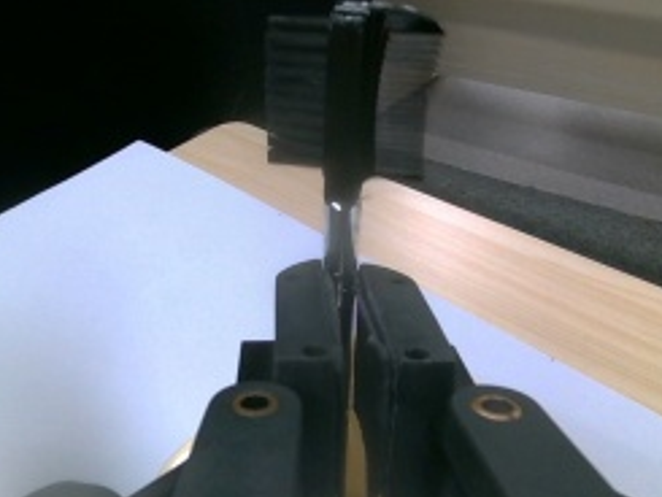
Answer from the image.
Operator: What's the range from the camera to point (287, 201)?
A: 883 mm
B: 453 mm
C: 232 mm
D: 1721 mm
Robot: B
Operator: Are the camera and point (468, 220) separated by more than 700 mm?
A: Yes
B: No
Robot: B
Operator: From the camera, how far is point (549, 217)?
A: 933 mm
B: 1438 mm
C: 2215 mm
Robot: B
